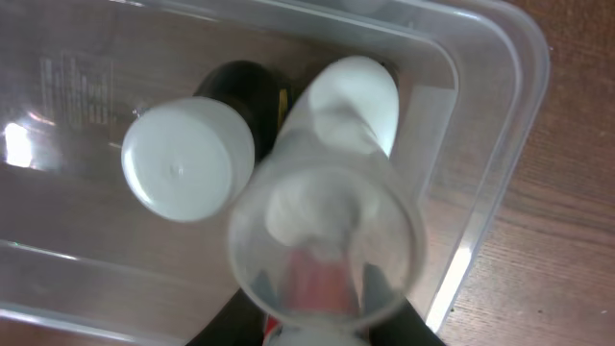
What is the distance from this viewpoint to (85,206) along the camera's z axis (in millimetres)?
211

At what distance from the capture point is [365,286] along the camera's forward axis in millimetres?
66

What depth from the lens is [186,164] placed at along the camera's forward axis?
0.240ft

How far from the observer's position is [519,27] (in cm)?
16.4

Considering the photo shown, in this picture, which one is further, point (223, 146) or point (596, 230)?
point (596, 230)

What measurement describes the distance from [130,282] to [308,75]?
0.20 m

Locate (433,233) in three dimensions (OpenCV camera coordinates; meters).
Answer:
(0.085, 0.040, 0.203)

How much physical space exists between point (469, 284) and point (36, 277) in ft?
1.03

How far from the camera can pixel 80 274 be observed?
229 millimetres

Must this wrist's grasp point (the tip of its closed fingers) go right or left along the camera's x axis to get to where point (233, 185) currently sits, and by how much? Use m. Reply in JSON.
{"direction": "left", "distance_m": 0.017}

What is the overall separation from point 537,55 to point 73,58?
10.33 inches

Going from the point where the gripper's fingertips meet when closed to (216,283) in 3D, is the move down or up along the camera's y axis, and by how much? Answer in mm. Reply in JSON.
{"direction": "down", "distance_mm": 45}

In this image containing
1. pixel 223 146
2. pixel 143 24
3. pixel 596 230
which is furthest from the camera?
pixel 596 230

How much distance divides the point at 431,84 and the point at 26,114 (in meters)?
0.25

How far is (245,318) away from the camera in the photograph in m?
0.07

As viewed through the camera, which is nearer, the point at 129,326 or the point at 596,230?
the point at 596,230

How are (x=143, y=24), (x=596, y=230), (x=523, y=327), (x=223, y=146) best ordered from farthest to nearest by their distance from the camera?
(x=523, y=327)
(x=596, y=230)
(x=143, y=24)
(x=223, y=146)

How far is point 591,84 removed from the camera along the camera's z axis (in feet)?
0.56

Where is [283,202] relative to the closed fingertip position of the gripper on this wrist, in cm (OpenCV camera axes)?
(-0.4, -2.8, -2.5)

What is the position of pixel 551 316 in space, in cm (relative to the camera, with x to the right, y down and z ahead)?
(17.5, 10.3, 21.9)

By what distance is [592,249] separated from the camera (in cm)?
20.1

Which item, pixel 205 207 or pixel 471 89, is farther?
pixel 471 89

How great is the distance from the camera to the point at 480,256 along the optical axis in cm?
20.7

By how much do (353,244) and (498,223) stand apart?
0.17 metres

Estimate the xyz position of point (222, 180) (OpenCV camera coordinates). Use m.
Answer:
(-0.019, 0.002, 0.074)

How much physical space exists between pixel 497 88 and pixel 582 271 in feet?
0.46

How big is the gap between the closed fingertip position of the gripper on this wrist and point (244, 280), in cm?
3.2
